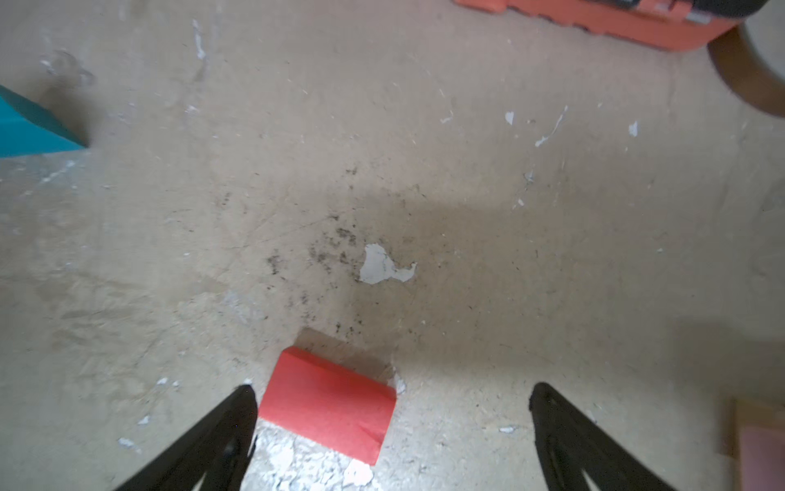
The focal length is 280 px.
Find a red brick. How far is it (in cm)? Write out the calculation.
Location: (326, 404)
Edges: (270, 380), (387, 428)
Size in the image = sqrt((387 - 270)^2 + (428 - 380)^2) = 126 px
True size ≈ 5.9 cm
Depth = focal length * true size / size in the image = 280 * 5.9 / 126 = 13.1 cm
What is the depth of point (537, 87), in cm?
16.4
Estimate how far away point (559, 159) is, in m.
0.159
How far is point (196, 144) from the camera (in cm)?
16.3
